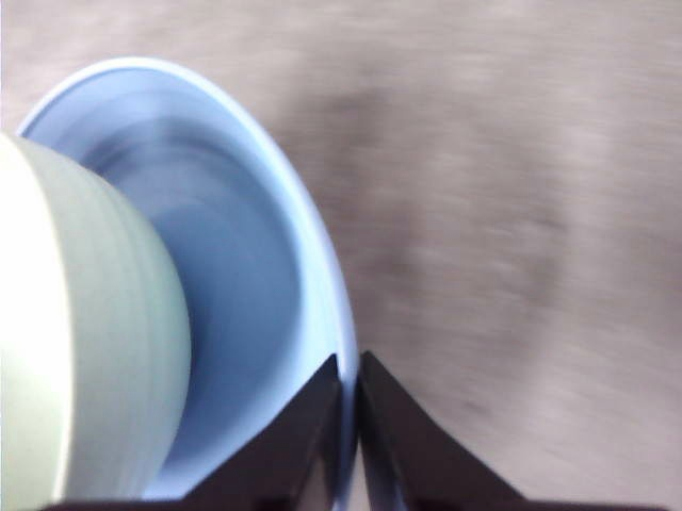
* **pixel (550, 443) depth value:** 18.3 cm
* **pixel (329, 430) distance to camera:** 9.3 cm
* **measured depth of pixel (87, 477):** 9.9 cm
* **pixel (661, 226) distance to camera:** 18.2 cm
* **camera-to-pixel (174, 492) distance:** 14.6 cm
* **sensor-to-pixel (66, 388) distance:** 9.7 cm
